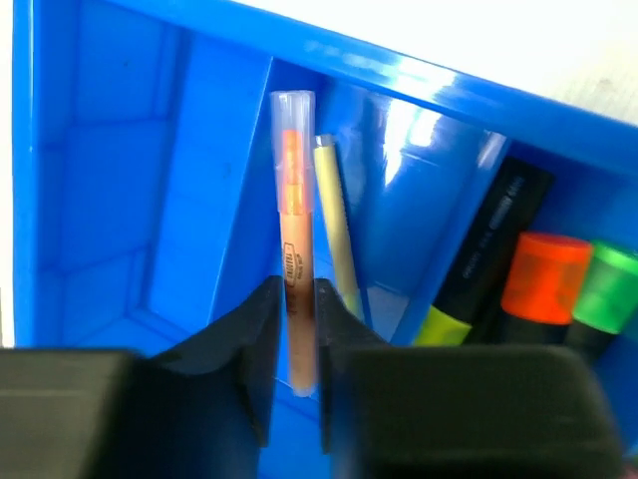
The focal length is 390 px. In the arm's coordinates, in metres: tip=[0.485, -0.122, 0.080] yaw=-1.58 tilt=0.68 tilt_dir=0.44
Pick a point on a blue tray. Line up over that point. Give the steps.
Blue tray: at (147, 220)
Going straight down, the gripper lands at: (297, 287)
Gap right in the picture ~ -0.121 m
Gap up in the picture ~ 0.006 m
Picture right, in the arm's axes = (cos(yaw), sin(yaw)) = (cos(-1.58), sin(-1.58)) = (-0.009, -1.000)
Picture up, in the arm's axes = (-sin(yaw), cos(yaw)) = (1.000, -0.009)
Move = gap right * picture right + gap up * picture up = -0.121 * (-0.009, -1.000) + 0.006 * (1.000, -0.009) = (0.007, 0.121) m
New position = tip + move = (0.485, -0.122) + (0.007, 0.121) = (0.492, -0.001) m
Length of the move = sqrt(0.007**2 + 0.121**2) = 0.121 m
Lined up before moving (within 0.02 m)? 0.121 >= 0.02, so no
